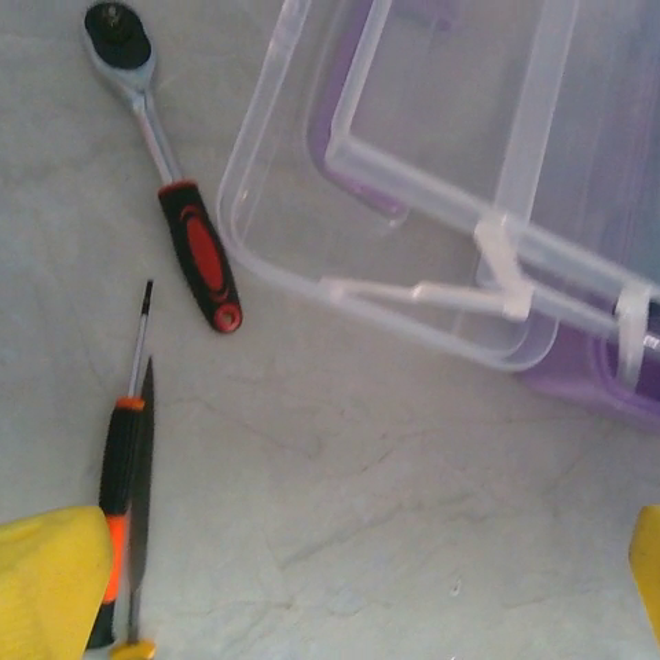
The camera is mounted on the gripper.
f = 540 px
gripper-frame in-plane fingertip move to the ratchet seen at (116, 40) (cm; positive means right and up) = (-10.6, 8.4)
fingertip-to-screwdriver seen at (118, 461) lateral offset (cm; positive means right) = -9.9
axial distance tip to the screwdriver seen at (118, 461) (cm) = 10.2
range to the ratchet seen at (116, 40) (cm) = 22.5
